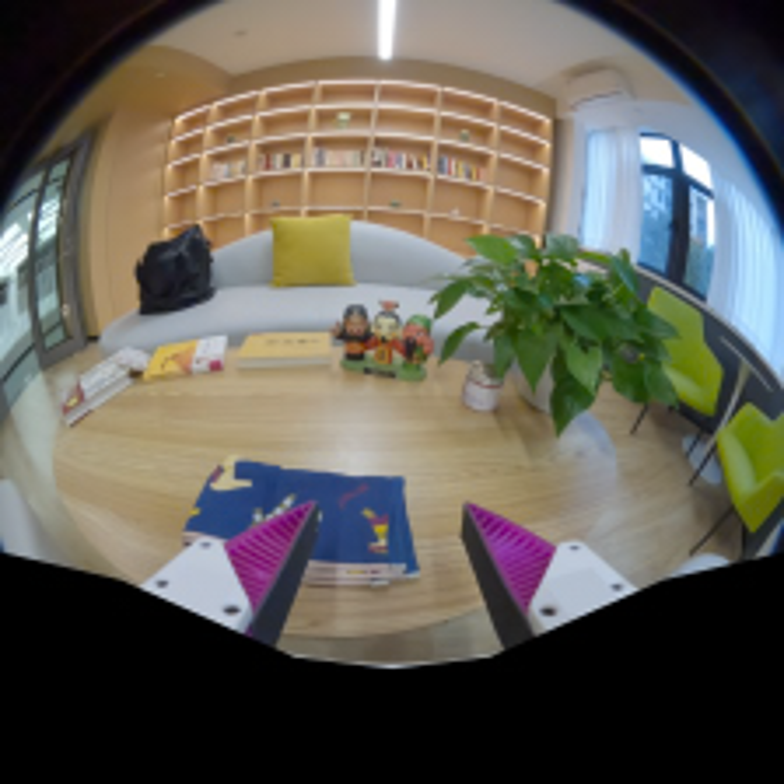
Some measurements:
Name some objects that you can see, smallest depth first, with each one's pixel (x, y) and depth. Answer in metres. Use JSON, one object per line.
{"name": "green potted plant", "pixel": [561, 309], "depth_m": 0.373}
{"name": "small white jar", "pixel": [481, 390], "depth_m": 0.526}
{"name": "colorful figurine", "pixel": [418, 344], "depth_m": 0.586}
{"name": "yellow book", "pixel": [201, 355], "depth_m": 0.587}
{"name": "colorful figurine", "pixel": [355, 330], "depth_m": 0.597}
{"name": "colorful figurine", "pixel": [386, 348], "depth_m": 0.620}
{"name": "yellow book", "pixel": [264, 348], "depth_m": 0.623}
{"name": "black backpack", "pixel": [173, 274], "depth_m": 0.933}
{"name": "yellow pillow", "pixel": [313, 250], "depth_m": 1.317}
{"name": "light gray sofa", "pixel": [400, 267], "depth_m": 1.491}

